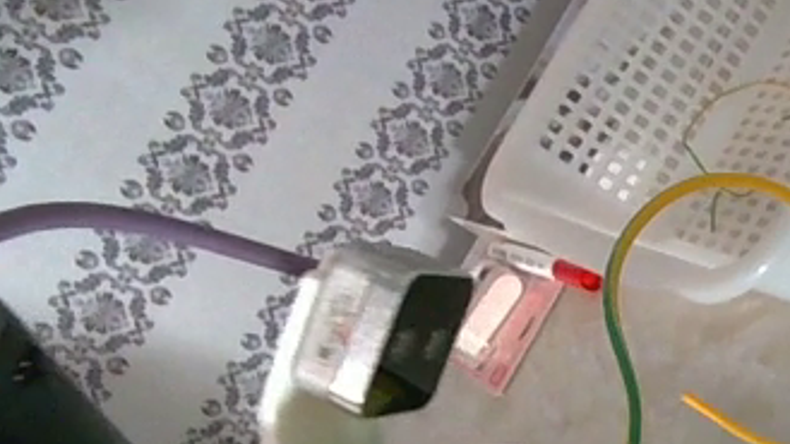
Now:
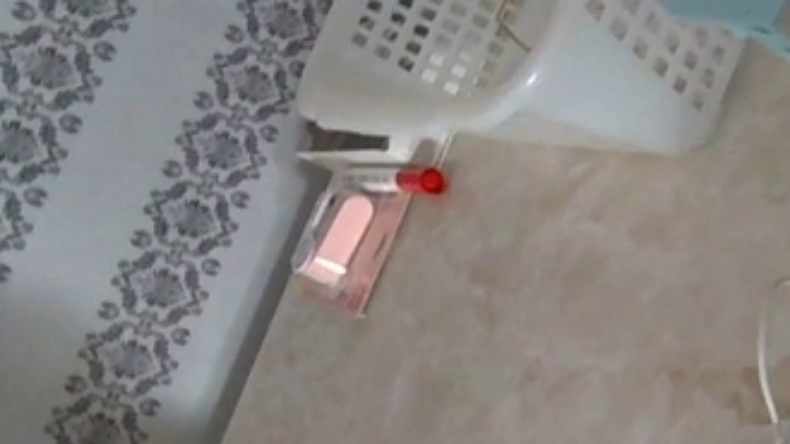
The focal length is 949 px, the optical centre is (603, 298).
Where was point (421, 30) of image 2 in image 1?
[603, 137]
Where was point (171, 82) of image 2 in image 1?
[338, 131]
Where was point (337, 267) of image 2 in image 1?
[479, 339]
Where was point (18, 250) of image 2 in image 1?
[179, 277]
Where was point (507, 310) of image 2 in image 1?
[662, 432]
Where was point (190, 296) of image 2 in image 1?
hidden
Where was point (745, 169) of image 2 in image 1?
out of view
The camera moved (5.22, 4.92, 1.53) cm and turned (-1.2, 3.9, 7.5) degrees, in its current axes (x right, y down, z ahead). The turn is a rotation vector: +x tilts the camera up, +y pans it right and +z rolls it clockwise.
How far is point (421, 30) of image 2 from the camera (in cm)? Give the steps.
In image 1: (603, 137)
Lens distortion: small
With the camera's turn undone = (603, 137) rotated by (1.2, -3.9, -7.5) degrees = (516, 122)
Parallax in x = 516 - 421 = 95 px
Pixels from centre = 516 - 603 = -87 px
Depth = (focal length * move right - pixels from centre * move ahead) / parallax = (949 * 5.22 - (-87) * 1.53) / 95 = (4953.78 - (-133.11)) / 95 = 5086.89 / 95 = 53.5 cm
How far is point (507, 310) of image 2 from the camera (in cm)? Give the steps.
In image 1: (662, 432)
Lens distortion: small
With the camera's turn undone = (662, 432) rotated by (1.2, -3.9, -7.5) degrees = (613, 407)
Parallax in x = 613 - 507 = 106 px
Pixels from centre = 613 - 603 = 10 px
Depth = (focal length * move right - pixels from centre * move ahead) / parallax = (949 * 5.22 - 10 * 1.53) / 106 = (4953.78 - 15.3) / 106 = 4938.48 / 106 = 46.6 cm
